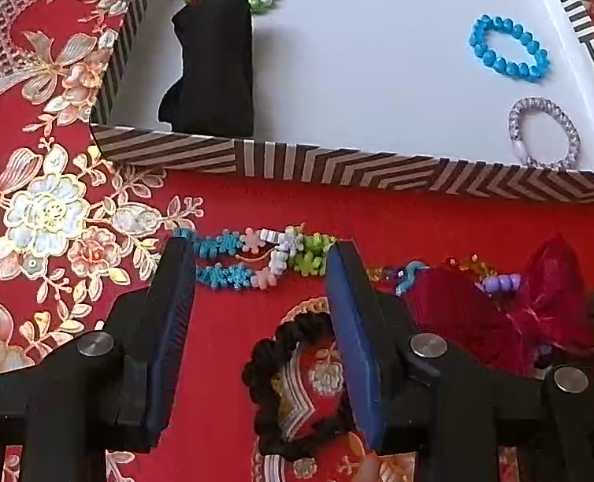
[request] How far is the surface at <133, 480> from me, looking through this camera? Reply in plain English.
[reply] From the lens, the surface at <133, 480> is about 19.9 centimeters away.
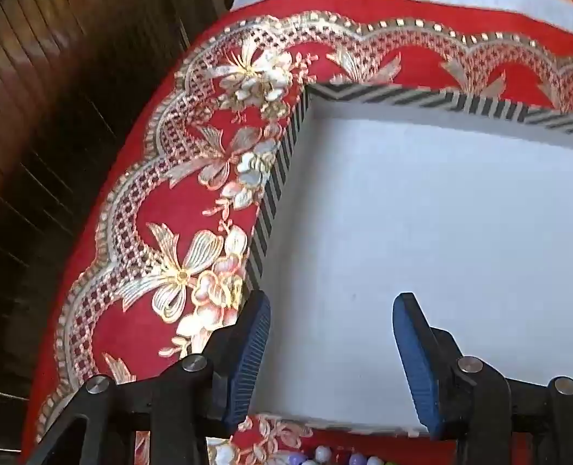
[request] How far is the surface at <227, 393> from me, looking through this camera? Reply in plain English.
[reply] From the lens, the surface at <227, 393> is about 7.4 centimeters away.
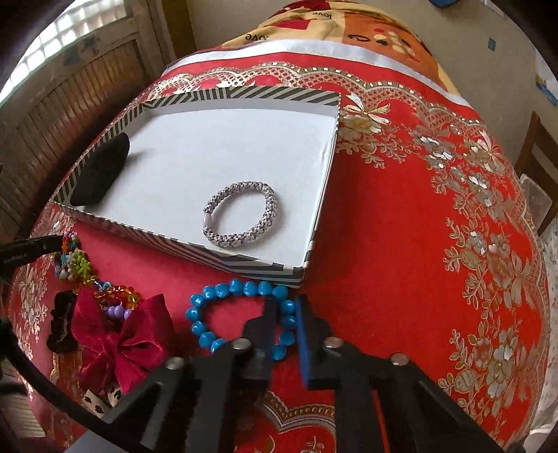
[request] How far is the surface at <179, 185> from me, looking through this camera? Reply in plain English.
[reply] From the lens, the surface at <179, 185> is about 18.4 centimeters away.
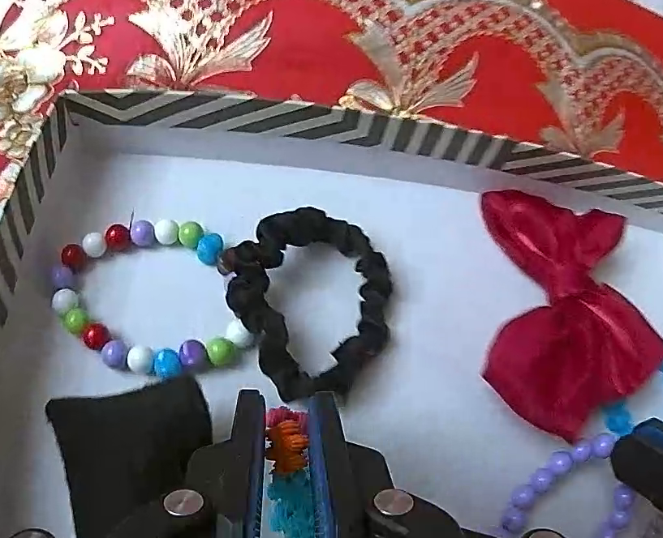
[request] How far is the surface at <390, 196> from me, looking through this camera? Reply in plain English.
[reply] From the lens, the surface at <390, 196> is about 20.8 centimeters away.
